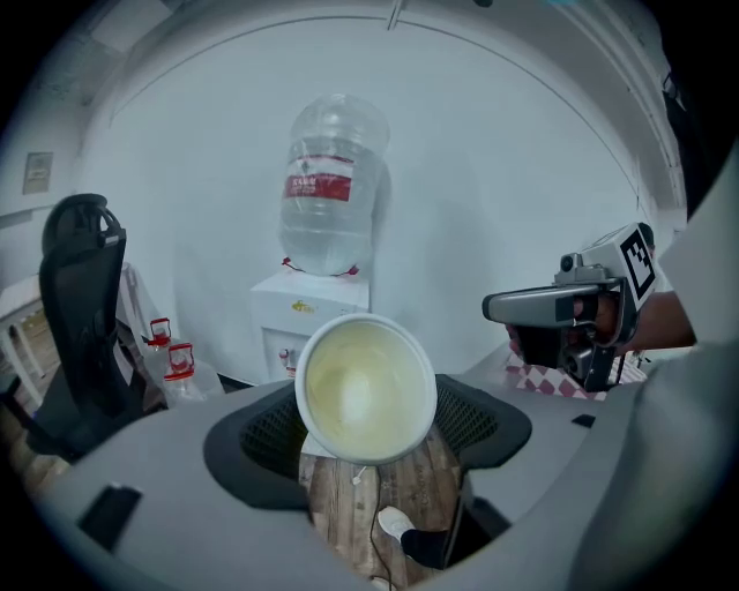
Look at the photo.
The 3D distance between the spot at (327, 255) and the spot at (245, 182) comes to 50.5 cm.
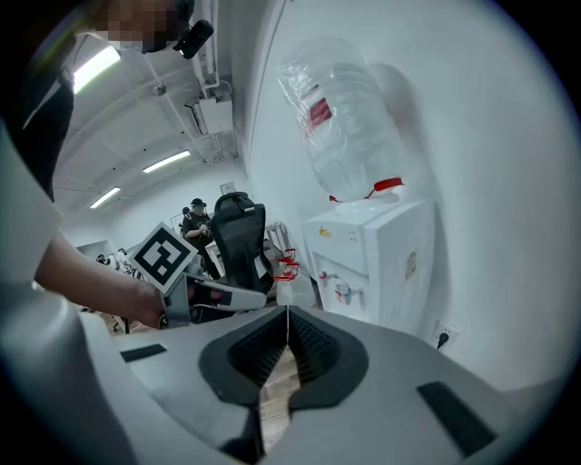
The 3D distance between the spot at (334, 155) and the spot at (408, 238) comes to 23.7 cm.
